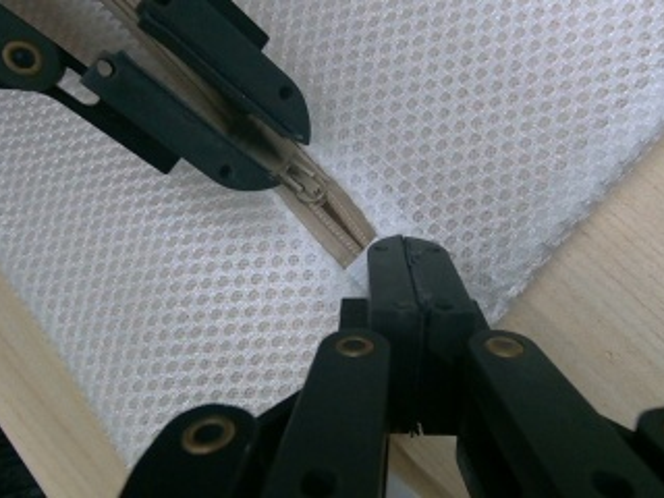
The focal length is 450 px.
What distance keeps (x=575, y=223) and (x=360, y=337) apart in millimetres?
66

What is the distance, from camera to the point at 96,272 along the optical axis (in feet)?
0.43

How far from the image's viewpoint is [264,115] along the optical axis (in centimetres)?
9.4

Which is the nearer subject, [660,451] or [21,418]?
[660,451]

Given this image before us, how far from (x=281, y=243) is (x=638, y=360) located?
89 millimetres

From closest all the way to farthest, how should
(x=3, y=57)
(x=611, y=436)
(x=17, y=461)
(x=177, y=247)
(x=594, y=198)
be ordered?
(x=611, y=436), (x=3, y=57), (x=594, y=198), (x=177, y=247), (x=17, y=461)

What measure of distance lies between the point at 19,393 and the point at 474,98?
0.15 m

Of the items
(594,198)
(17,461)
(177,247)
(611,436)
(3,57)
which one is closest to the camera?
(611,436)

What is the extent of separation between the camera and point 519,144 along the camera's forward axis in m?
0.11

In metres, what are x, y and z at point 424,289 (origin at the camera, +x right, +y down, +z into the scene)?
(0.015, 0.007, 0.074)

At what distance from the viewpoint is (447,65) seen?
0.11 metres

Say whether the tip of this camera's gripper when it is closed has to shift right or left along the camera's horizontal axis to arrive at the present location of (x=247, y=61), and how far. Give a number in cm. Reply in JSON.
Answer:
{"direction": "left", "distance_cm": 3.3}

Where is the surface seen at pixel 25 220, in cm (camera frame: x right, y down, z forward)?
(-8.9, -0.8, 13.8)

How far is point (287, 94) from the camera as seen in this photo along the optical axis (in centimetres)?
9.4

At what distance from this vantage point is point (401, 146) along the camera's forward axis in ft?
0.37

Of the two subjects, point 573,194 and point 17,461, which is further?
point 17,461

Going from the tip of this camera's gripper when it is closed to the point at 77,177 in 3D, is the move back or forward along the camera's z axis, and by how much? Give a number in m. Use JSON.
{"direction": "forward", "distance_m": 0.024}

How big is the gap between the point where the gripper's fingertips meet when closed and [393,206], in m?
0.02

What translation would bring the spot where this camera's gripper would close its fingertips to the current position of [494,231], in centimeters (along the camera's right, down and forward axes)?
(2.2, -1.1, -0.6)

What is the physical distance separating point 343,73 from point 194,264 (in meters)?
0.06

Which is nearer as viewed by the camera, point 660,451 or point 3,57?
point 660,451

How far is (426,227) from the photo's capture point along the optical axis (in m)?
0.11

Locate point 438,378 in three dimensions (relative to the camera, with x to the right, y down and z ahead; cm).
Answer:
(1.7, 2.0, 7.0)

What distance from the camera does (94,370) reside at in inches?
4.95

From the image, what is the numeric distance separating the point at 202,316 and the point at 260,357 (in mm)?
19

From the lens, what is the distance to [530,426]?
0.162 feet

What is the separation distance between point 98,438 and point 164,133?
8.6cm
